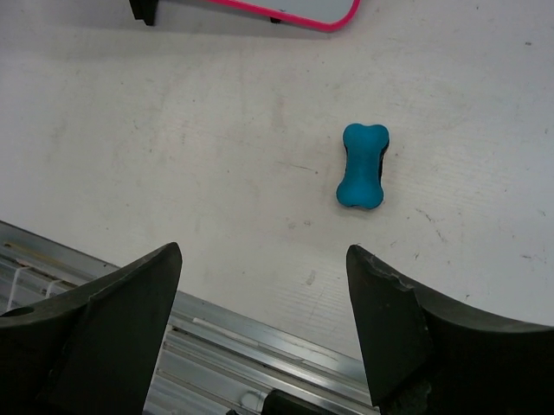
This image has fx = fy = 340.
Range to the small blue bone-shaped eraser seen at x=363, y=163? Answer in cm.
28.6 cm
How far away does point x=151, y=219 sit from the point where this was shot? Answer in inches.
14.5 in
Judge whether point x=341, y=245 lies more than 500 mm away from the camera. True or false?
false
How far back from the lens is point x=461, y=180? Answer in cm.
28.7 cm
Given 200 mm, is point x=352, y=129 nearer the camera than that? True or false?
false
